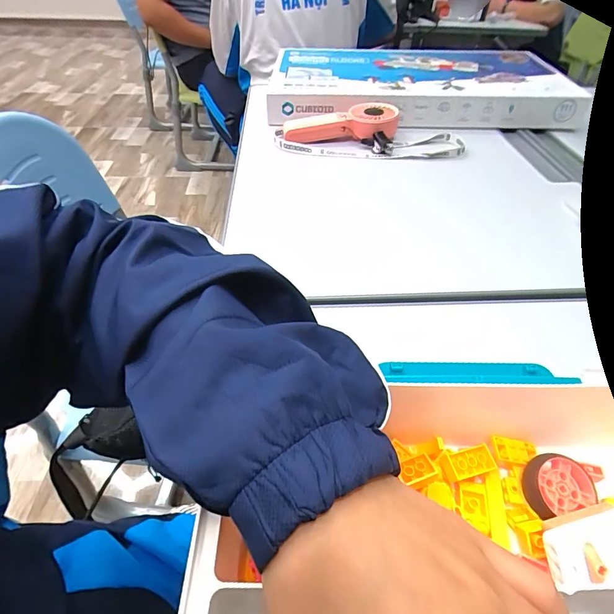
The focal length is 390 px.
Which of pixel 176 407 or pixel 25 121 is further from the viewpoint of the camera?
pixel 25 121

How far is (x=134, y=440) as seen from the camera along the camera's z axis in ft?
1.60

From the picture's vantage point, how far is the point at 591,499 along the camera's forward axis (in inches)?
9.25

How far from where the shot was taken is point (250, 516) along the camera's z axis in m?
0.14

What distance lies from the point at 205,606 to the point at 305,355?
0.344 ft

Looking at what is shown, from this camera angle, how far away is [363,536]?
0.438ft

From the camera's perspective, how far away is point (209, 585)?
6.14 inches

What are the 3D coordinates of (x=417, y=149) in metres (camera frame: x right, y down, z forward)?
(0.174, -0.250, 0.617)

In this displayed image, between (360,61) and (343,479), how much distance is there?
2.860ft

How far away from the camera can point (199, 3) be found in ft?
4.99

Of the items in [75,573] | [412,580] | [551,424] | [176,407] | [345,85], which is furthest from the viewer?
[345,85]

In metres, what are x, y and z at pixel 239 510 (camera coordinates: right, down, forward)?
(-0.025, 0.075, 0.143)

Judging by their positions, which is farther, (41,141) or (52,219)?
(41,141)

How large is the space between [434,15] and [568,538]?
168.7 cm

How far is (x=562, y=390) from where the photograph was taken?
228mm

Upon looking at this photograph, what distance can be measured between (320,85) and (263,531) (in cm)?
73.0

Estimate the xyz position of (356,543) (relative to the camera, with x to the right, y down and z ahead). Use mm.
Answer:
(17, 80, 131)

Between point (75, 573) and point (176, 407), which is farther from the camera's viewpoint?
point (75, 573)

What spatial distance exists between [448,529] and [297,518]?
6.3 centimetres

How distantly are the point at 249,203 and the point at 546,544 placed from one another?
74.3 cm

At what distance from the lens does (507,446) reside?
25.5 cm

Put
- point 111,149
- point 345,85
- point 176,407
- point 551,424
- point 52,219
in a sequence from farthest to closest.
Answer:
point 111,149 > point 345,85 > point 551,424 > point 52,219 > point 176,407

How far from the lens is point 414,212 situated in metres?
0.71
